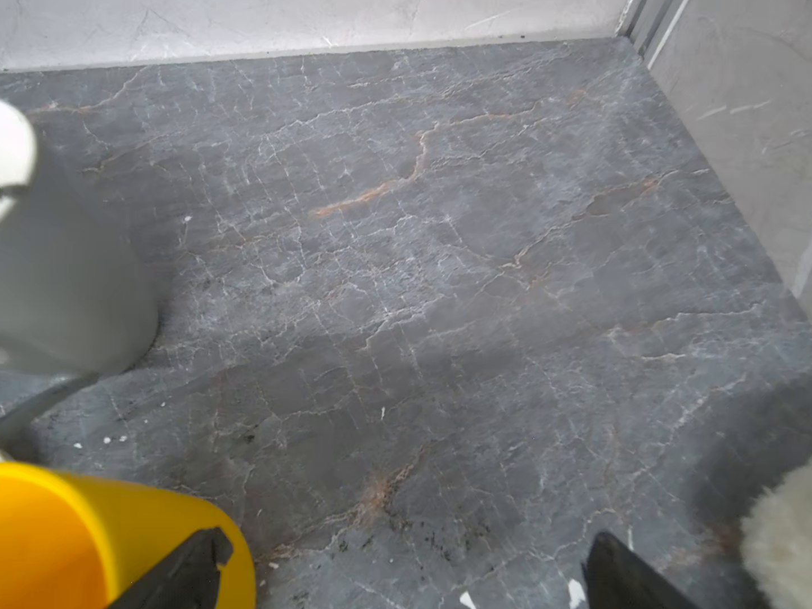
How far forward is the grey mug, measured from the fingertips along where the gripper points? 0.056 m
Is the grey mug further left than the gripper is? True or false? true
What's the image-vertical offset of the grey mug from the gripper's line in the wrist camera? up by 0.045 m
